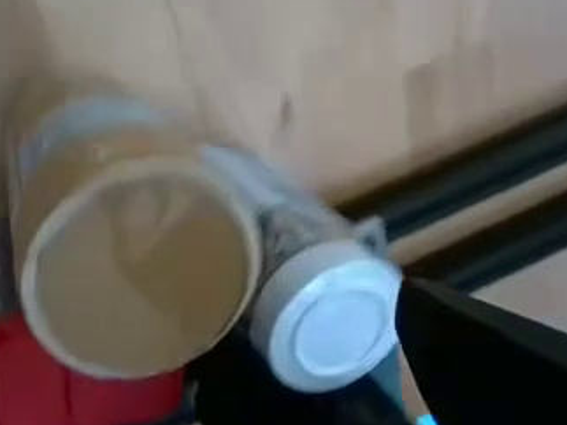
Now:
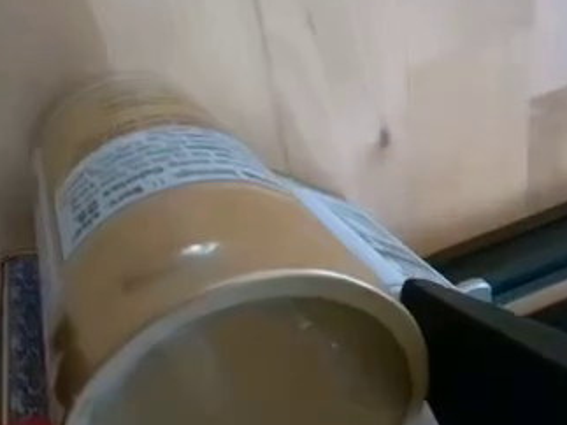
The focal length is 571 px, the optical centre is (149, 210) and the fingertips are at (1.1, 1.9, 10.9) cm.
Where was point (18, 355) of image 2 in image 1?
out of view
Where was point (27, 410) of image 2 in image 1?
[6, 309]
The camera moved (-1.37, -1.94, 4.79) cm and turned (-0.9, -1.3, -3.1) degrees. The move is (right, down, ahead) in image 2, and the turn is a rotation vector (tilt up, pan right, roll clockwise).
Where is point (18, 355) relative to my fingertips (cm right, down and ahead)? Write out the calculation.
In image 1: out of view, so can't triangulate
Depth by eye ≈ 14.1 cm
Right of the camera = (x - centre x) × depth / focal length = (18 - 149) × 14.1 / 571 = -3.2 cm
Down from the camera = (y - centre y) × depth / focal length = (355 - 210) × 14.1 / 571 = 3.6 cm
From the fingertips = (right, down, depth) - fingertips = (-3.2, 3.6, 14.1) - (1.1, 1.9, 10.9) = (-4.3, 1.7, 3.2) cm
Would closing now pinch that exact spot? no
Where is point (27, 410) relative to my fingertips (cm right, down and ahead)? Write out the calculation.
In image 1: (6, 309)
Lens distortion: small
Without the rotation = (6, 309) rotated by (0.9, 1.3, 3.1) degrees = (15, 292)
Shift in y = 292 - 410 = -118 px
Pixels from centre = 292 - 210 = 82 px
Depth = (focal length × move down - pixels from centre × move ahead) / shift = (571 × (-1.94) - 82 × 4.79) / (-118) = (-1107.74 - 392.78) / (-118) = -1500.52 / (-118) = 12.7 cm
Right of the camera = (x - centre x) × depth / focal length = (27 - 149) × 12.7 / 571 = -2.7 cm
Down from the camera = (y - centre y) × depth / focal length = (410 - 210) × 12.7 / 571 = 4.4 cm
From the fingertips = (right, down, depth) - fingertips = (-2.7, 4.4, 12.7) - (1.1, 1.9, 10.9) = (-3.8, 2.5, 1.8) cm
Would closing now pinch that exact spot? no
